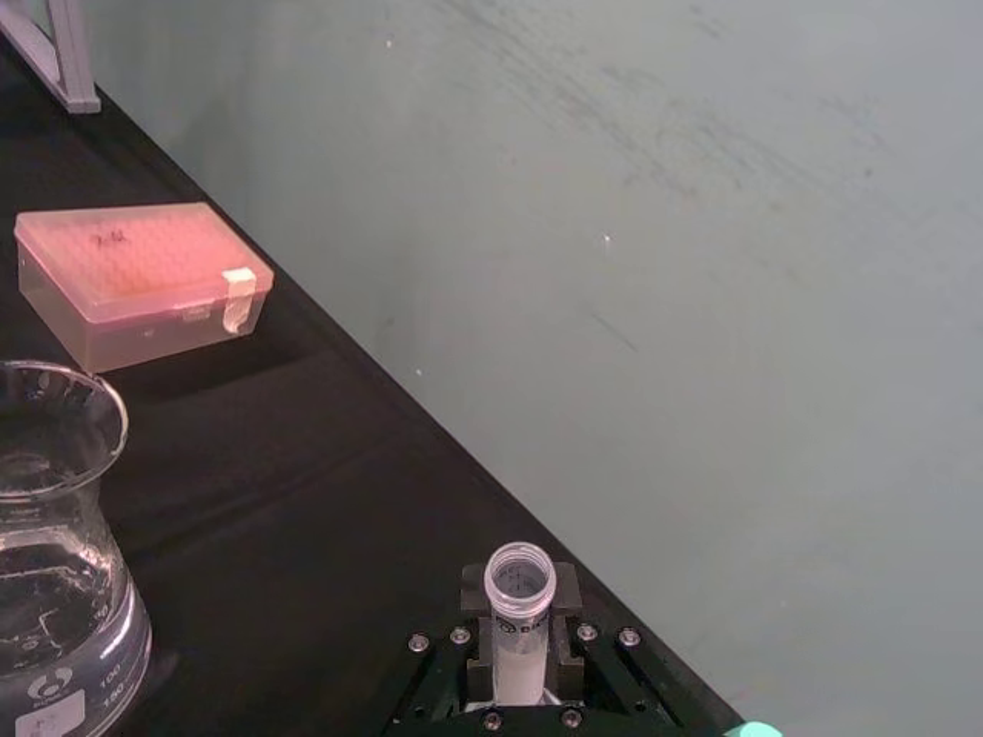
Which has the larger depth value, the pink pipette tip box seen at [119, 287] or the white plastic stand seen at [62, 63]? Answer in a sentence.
As for the pink pipette tip box seen at [119, 287] and the white plastic stand seen at [62, 63], the farther away is the white plastic stand.

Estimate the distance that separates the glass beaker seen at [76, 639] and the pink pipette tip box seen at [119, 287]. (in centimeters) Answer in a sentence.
The Euclidean distance from the glass beaker seen at [76, 639] to the pink pipette tip box seen at [119, 287] measures 20.1 cm.

